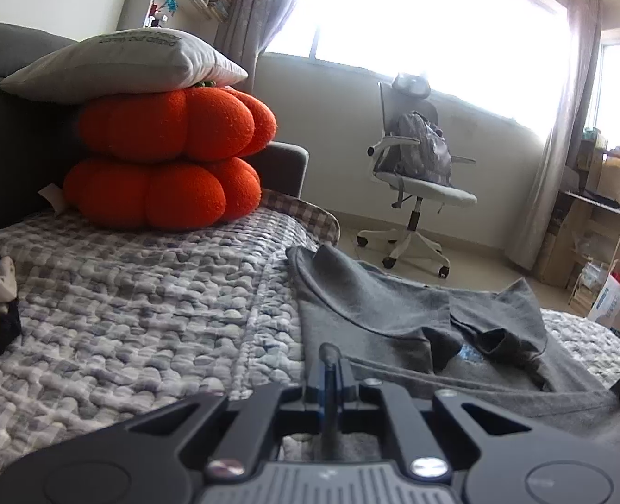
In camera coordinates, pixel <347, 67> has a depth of 2.1 metres.
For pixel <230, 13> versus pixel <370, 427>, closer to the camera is pixel <370, 427>.
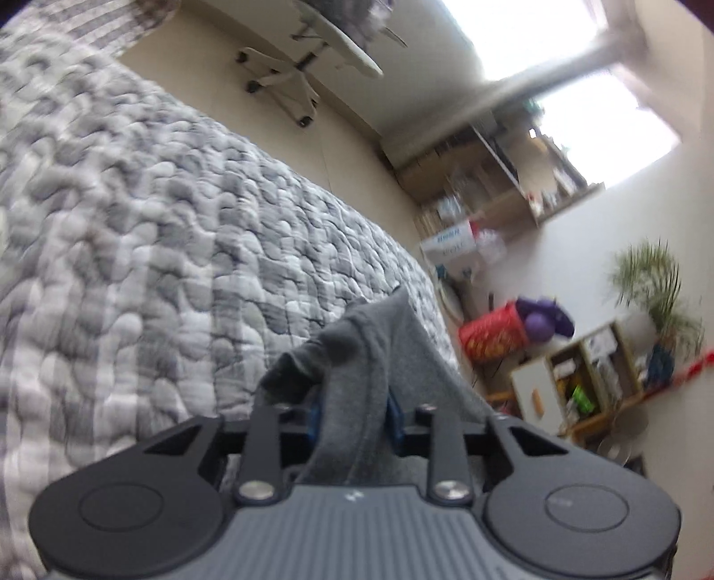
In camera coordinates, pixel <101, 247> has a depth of 0.1 metres.
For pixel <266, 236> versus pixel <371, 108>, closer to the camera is pixel <266, 236>.
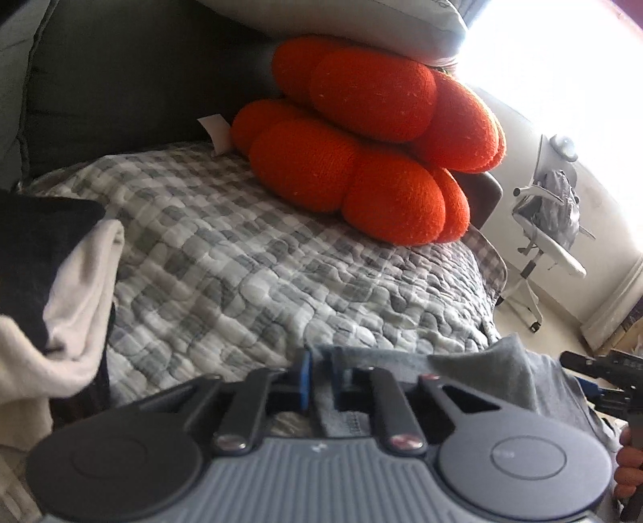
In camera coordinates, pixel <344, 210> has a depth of 0.3 metres.
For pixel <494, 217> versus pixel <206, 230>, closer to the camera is pixel <206, 230>.
